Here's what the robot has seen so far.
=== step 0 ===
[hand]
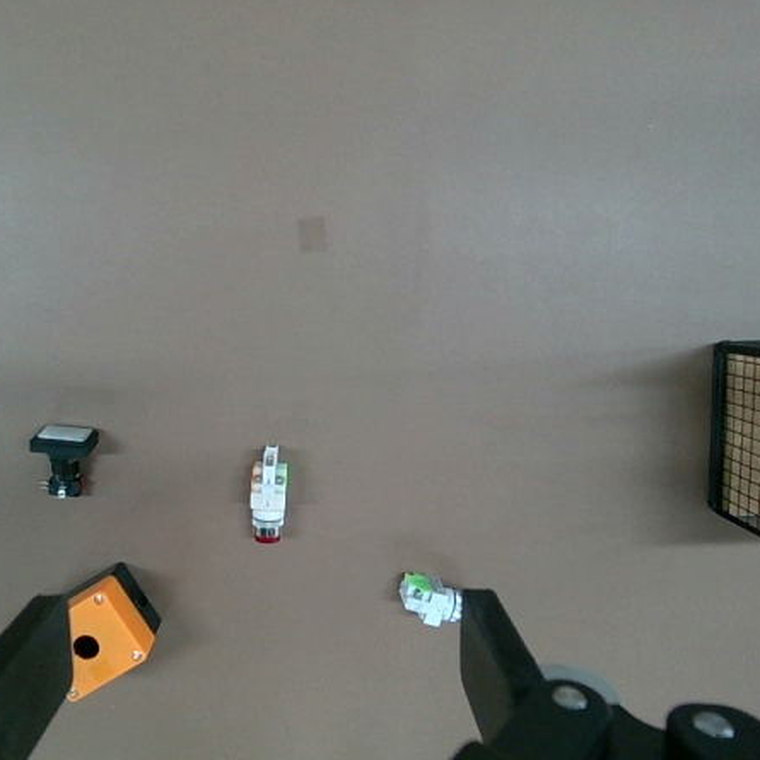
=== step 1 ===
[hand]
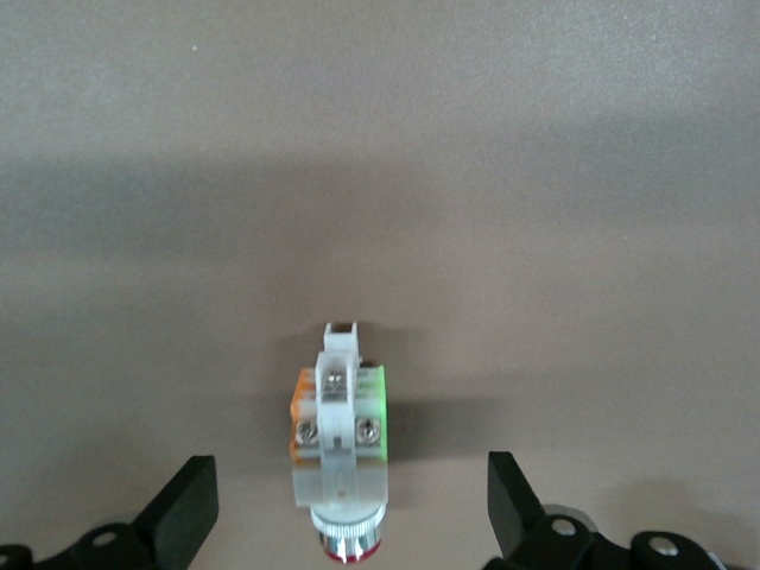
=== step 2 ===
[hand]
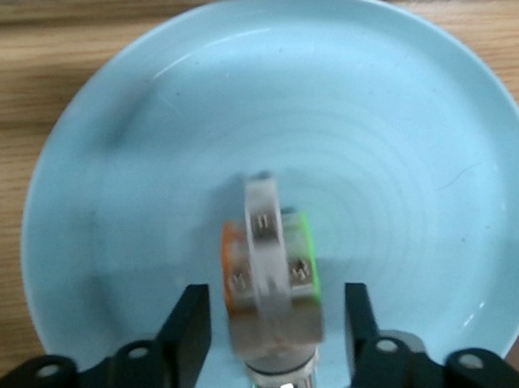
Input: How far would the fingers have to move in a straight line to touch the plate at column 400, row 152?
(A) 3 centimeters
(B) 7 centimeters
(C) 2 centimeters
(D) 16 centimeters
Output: B
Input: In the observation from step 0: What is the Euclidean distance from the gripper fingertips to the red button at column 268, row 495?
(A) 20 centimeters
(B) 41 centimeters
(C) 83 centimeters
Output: B
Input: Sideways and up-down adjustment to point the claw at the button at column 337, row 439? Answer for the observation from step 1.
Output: left by 0 centimeters and up by 2 centimeters
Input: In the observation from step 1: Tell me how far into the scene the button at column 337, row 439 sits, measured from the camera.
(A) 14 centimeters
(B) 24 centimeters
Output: A
